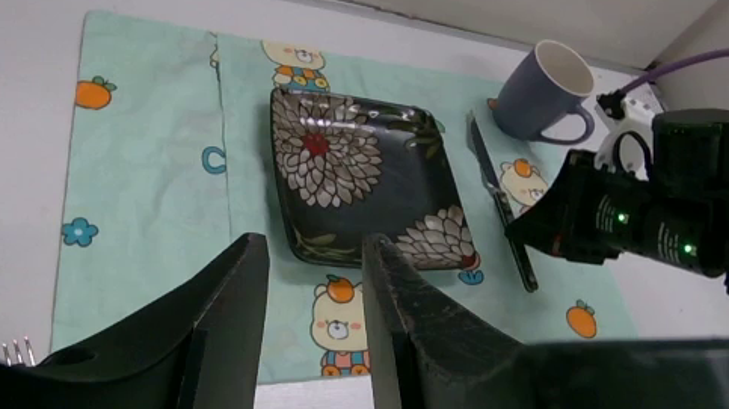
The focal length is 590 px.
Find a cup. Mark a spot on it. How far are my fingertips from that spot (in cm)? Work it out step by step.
Where the fingertips would meet: pixel (311, 243), depth ≈ 14.9 cm
Cup: pixel (550, 83), depth ≈ 64.2 cm
Ahead = object depth - fingertip depth = 64.2 - 14.9 = 49.3 cm
Right of the fingertips ≈ 24.1 cm
Down from the fingertips ≈ -12.0 cm
Straight-line distance = √(ahead² + right² + down²) = √(49.3² + 24.1² + (-12.0)²) = 56.2 cm
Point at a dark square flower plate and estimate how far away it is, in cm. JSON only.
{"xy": [362, 169], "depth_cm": 58.6}
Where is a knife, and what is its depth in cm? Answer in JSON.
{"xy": [489, 177], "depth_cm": 66.0}
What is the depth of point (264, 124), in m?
0.575
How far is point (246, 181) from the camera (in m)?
0.531
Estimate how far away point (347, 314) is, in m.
0.500
